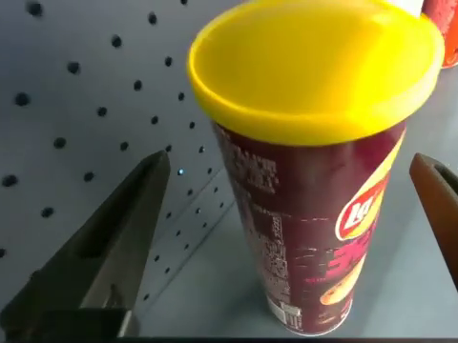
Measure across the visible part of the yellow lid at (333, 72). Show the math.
Real size ≈ 6.5 cm
Endpoints: (189, 72), (437, 72)
Apparent size = 437 − 189 = 248 px
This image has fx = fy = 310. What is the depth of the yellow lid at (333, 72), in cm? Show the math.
Depth = focal length × real size / apparent size = 310 × 6.5 / 248 = 8.1 cm
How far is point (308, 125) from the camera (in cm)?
7.5
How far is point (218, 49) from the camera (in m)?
0.088
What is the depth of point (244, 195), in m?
0.115
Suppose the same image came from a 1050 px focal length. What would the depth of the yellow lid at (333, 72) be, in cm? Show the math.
Depth = focal length × real size / apparent size = 1050 × 6.5 / 248 = 27.5 cm
